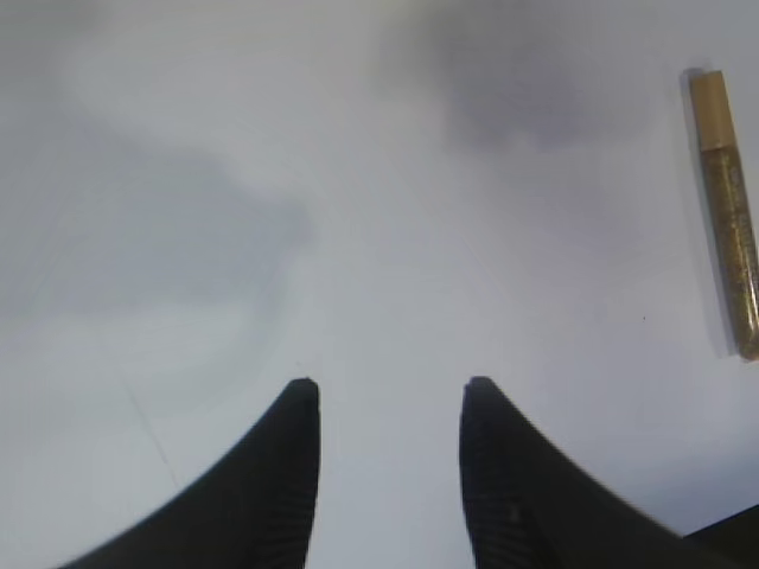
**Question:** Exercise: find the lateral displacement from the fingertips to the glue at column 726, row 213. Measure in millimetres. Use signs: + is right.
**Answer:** +147

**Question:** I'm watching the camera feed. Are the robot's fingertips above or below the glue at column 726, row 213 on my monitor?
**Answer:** below

